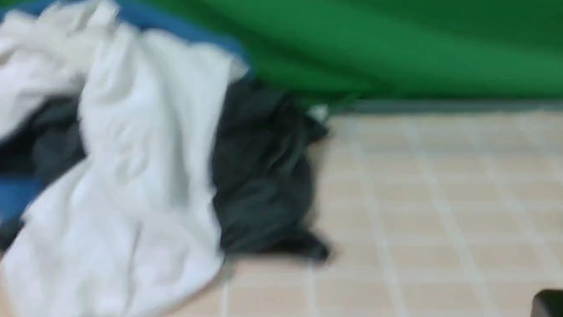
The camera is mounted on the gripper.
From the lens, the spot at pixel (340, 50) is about 64 centimeters away.
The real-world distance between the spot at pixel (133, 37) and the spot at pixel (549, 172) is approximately 31 centimeters.
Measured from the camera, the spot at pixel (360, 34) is 63 centimeters away.
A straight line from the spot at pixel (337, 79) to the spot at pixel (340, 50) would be 3 centimeters long.
